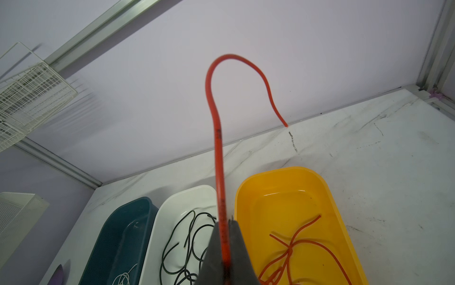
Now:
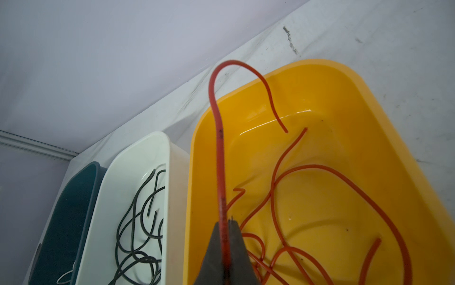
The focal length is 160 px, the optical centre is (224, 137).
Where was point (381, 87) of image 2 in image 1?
[341, 185]
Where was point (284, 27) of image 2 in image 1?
[289, 132]
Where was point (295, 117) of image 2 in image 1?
[295, 193]
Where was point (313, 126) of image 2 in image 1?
[305, 201]
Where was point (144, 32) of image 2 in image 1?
[201, 116]
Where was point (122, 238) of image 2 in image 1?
[163, 262]
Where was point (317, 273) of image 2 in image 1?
out of view
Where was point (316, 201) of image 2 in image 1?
[306, 246]
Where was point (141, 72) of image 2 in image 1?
[188, 136]
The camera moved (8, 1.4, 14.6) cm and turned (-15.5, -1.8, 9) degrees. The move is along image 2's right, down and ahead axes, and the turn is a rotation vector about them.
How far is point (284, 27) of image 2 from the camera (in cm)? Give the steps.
Same point in image 1: (289, 132)
Lens distortion: small, but non-square pixels can throw off triangulation
Estimated depth ≈ 27.0 cm
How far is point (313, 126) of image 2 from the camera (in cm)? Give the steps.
Same point in image 1: (305, 201)
Lens distortion: small, but non-square pixels can throw off triangulation
Estimated depth ≈ 18.0 cm
